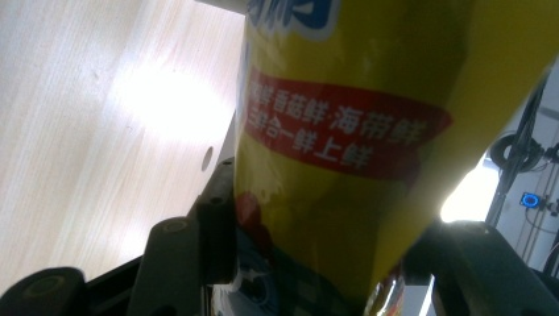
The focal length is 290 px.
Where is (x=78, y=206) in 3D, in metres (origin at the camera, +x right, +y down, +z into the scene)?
(-0.148, 0.035, 0.210)

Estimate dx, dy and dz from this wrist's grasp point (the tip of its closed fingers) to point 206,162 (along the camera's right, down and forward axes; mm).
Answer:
(-145, -2, 427)

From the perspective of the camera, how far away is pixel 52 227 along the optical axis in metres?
0.191

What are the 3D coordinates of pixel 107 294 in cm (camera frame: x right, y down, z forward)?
(-3.9, 3.1, 6.4)

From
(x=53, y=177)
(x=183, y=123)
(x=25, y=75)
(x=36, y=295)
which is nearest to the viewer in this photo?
(x=36, y=295)

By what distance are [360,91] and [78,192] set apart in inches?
8.89

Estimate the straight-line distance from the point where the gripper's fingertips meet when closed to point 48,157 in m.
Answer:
0.157

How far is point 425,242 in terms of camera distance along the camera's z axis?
72 mm

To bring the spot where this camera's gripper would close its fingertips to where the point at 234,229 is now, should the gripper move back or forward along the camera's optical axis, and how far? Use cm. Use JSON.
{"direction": "back", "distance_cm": 3.6}

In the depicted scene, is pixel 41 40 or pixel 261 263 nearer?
pixel 261 263

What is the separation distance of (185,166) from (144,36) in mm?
236

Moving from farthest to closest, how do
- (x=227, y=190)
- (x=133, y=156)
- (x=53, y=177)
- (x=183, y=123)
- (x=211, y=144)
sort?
(x=211, y=144), (x=183, y=123), (x=133, y=156), (x=53, y=177), (x=227, y=190)

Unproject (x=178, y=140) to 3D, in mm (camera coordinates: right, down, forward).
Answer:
(-127, -24, 365)

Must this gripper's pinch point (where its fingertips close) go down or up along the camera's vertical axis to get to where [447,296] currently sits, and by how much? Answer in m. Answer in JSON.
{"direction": "down", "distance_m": 0.024}

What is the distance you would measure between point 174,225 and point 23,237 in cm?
16.3

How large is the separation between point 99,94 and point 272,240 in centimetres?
18.7

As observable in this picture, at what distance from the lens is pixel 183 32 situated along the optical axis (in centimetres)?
28.0

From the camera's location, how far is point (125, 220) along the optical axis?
295 millimetres

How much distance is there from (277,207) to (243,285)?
0.028 m

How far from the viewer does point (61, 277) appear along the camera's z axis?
57 mm

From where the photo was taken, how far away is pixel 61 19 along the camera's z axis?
147mm

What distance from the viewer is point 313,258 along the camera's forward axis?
6.0 centimetres

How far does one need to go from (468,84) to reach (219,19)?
36.6cm

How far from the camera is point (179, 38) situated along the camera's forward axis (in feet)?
0.906

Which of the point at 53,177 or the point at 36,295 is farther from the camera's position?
the point at 53,177

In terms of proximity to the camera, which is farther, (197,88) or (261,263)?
(197,88)

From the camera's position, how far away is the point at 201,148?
0.475 metres
